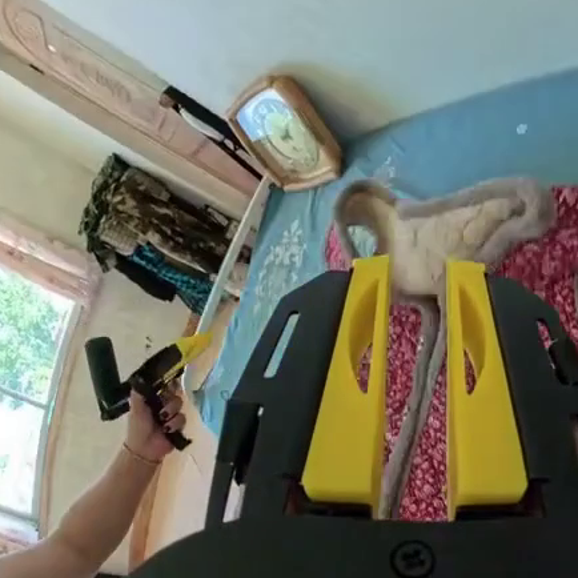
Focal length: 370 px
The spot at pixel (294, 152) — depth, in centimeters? About 94.8 centimeters.
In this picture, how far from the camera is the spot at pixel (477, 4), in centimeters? Around 42.0 centimeters.
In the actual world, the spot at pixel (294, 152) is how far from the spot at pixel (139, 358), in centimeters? Best guess: 216.1 centimeters.
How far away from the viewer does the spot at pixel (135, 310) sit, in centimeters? 260.4 centimeters or so.
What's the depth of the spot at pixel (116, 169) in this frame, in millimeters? It's about 1959 millimeters away.
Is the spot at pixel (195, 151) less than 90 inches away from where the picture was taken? yes
